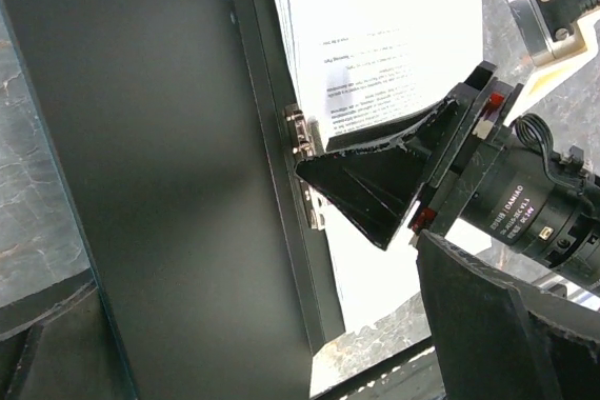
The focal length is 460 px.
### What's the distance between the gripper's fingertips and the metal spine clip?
207 millimeters

